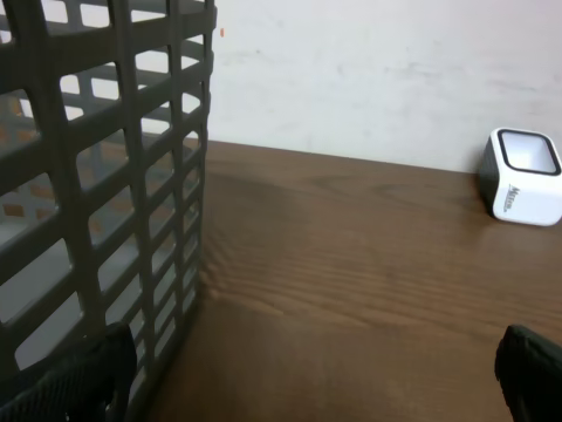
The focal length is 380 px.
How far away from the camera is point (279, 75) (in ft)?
1.827

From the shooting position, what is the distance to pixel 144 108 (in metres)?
0.149

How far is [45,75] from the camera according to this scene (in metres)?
0.100

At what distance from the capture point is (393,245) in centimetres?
41.2

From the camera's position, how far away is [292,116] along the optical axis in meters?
0.586

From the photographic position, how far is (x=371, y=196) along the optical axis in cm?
50.2

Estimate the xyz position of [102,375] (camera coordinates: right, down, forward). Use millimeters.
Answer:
(-39, 37, 88)

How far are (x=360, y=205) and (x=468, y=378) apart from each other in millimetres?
248

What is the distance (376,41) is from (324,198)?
0.230 m

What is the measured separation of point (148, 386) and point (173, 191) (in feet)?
0.412

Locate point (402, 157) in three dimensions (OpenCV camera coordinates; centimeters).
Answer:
(19.3, -8.5, 59.1)

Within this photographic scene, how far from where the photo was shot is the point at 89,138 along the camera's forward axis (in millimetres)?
122

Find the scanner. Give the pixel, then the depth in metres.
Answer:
(528, 177), 0.436 metres

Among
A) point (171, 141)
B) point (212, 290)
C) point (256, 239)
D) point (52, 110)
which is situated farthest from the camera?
point (256, 239)

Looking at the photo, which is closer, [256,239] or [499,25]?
[256,239]

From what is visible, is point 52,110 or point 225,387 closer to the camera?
point 52,110

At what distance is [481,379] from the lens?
0.895ft

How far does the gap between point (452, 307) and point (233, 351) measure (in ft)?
0.652
